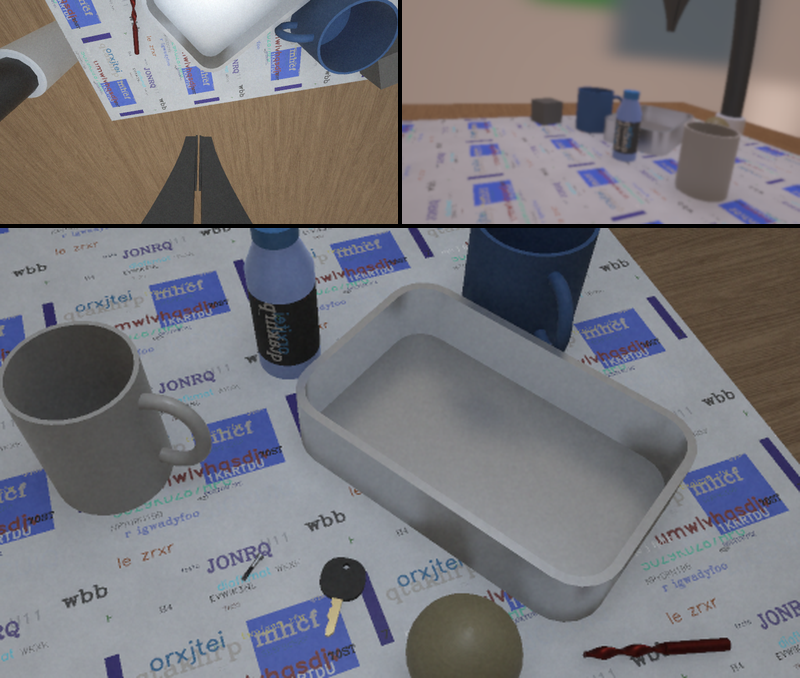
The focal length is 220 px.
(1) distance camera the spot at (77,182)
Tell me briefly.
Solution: Its depth is about 82.2 in.
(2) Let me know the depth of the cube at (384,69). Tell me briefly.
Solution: Maybe 12.6 in.
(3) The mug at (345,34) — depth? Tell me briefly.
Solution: 12.9 in.
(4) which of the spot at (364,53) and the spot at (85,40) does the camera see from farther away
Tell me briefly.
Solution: The spot at (85,40), it's more distant.
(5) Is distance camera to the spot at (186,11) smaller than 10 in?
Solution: no
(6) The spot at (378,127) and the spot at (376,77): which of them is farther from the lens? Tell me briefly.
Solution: I think the spot at (378,127).
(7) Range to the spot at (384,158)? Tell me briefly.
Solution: Approximately 74.8 in.
